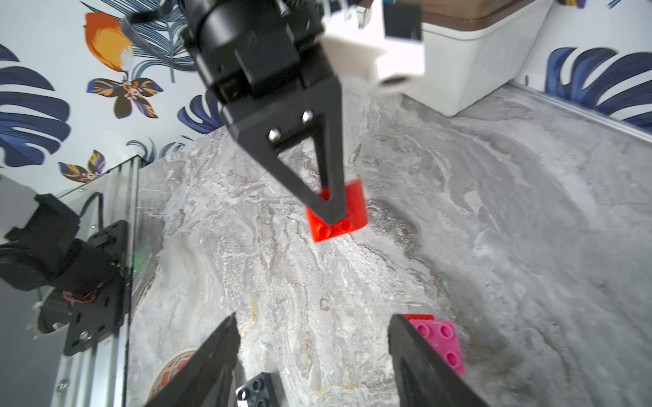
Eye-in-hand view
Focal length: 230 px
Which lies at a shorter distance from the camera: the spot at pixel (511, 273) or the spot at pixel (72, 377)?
the spot at pixel (511, 273)
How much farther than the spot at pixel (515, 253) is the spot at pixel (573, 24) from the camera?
3.6 in
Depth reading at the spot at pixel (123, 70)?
18.4 in
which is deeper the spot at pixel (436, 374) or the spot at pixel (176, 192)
the spot at pixel (176, 192)
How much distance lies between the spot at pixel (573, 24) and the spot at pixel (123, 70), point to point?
31.4 in
